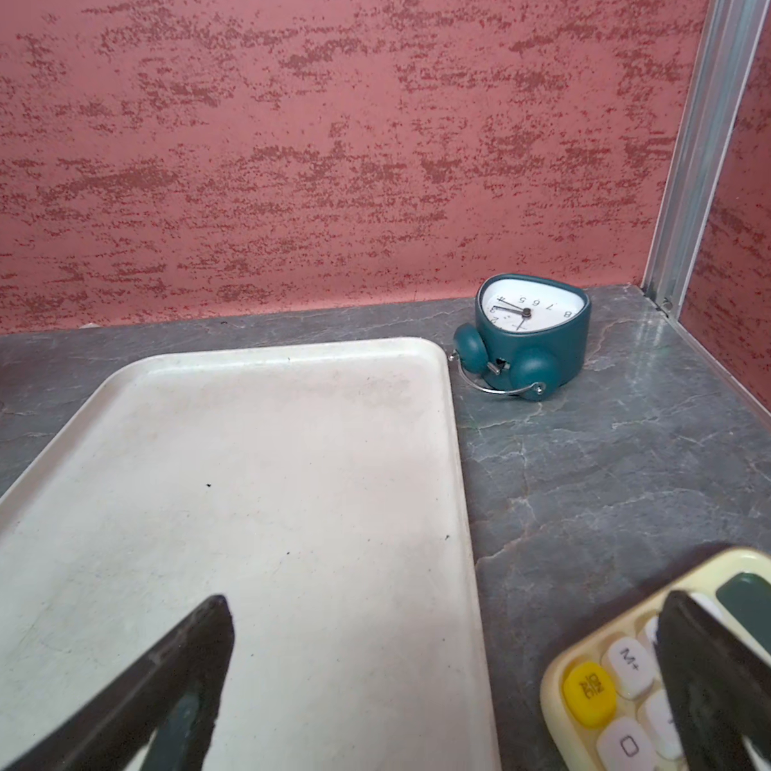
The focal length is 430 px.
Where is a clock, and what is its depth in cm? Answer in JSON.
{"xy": [524, 341], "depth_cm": 29.4}
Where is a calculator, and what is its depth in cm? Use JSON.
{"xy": [606, 697], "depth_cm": 15.6}
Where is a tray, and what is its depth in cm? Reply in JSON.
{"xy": [259, 475], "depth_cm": 27.3}
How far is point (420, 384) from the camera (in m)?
0.336
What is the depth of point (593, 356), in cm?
36.1
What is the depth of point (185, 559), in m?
0.230
